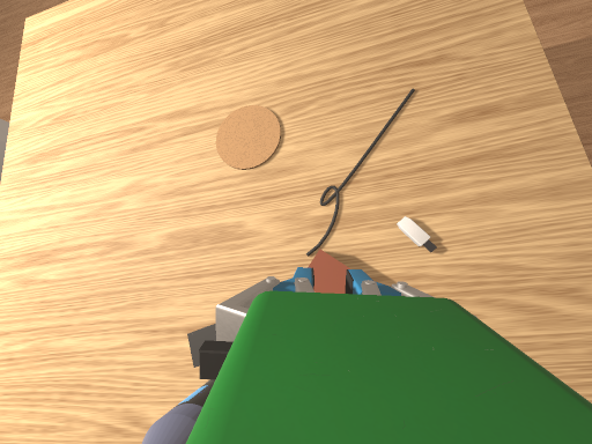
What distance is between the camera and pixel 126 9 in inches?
18.62

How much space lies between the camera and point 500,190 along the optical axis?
0.904 feet

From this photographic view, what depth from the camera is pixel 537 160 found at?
0.27 metres

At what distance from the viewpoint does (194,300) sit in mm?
330

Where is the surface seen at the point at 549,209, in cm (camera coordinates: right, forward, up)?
(26.8, 26.2, 1.3)

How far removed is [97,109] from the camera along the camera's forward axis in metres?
0.44

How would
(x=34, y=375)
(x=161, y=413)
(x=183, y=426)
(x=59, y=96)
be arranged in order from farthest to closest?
(x=59, y=96)
(x=34, y=375)
(x=161, y=413)
(x=183, y=426)

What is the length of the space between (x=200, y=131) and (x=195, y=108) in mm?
43

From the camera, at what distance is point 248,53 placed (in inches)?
15.31

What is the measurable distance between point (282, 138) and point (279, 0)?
0.24 meters

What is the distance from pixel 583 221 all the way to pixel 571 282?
2.54 inches

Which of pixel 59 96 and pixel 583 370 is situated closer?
pixel 583 370

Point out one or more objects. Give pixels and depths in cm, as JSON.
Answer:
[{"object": "block", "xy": [328, 273], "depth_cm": 27.2}, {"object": "plug", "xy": [415, 234], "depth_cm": 27.6}, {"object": "coaster", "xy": [249, 137], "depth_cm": 35.5}]

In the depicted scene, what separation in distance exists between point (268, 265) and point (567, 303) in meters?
0.31

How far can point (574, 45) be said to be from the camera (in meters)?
1.07

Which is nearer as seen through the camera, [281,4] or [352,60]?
[352,60]

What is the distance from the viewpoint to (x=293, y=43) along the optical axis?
1.227ft

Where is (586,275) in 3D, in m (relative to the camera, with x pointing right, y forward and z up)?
(0.287, 0.244, -0.053)
